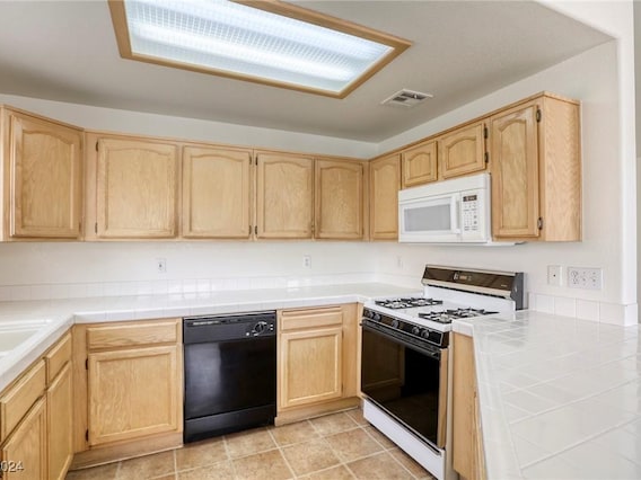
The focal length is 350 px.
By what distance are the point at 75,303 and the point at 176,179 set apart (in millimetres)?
1050

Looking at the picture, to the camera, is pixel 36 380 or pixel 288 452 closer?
pixel 36 380

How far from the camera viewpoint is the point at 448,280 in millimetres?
2586

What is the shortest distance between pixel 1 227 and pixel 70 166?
21.9 inches

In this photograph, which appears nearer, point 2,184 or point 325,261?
point 2,184

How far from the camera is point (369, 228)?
3.23m

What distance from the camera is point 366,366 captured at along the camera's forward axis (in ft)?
8.32

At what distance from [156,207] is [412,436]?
7.35 feet

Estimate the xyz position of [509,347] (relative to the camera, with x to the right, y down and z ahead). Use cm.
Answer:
(75, 43, 140)

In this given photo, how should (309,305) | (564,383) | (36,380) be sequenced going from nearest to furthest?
(564,383) → (36,380) → (309,305)

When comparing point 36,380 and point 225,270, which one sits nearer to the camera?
point 36,380

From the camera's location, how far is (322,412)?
106 inches

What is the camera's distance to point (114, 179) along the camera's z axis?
95.0 inches

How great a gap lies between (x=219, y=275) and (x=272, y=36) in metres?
1.86

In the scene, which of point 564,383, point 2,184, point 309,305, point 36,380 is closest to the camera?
point 564,383

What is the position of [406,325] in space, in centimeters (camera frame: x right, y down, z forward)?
(52, 51, 212)

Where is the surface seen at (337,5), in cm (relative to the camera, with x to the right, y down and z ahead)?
(7, -100, 150)

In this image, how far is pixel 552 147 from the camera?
1822mm

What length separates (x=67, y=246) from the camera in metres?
2.53

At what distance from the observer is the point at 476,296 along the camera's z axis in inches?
92.6

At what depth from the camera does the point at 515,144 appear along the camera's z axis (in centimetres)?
193

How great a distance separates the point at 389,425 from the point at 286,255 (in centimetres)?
160

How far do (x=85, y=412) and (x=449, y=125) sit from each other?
122 inches
